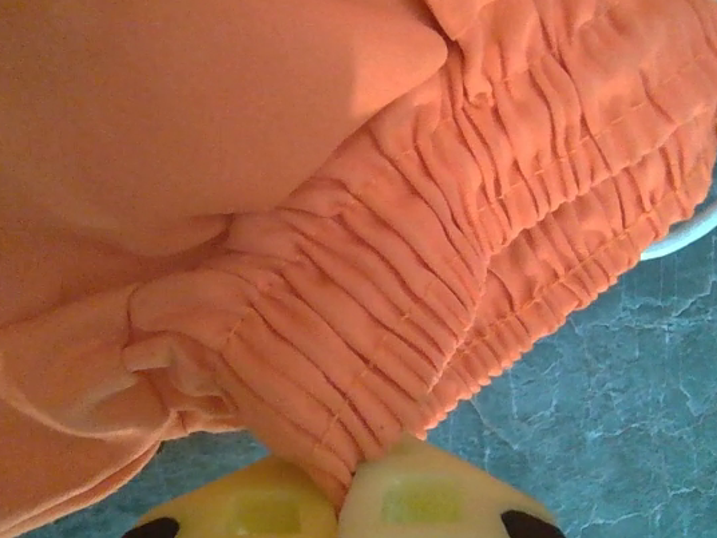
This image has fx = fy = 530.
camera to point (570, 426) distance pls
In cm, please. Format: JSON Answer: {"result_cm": 14.4}
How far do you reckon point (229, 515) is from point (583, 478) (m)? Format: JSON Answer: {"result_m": 0.115}
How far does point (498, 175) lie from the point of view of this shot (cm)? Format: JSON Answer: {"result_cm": 9.5}
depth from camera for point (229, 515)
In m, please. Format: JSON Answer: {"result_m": 0.068}
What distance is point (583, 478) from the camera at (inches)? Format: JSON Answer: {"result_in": 5.8}
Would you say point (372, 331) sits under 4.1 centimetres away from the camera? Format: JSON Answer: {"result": false}
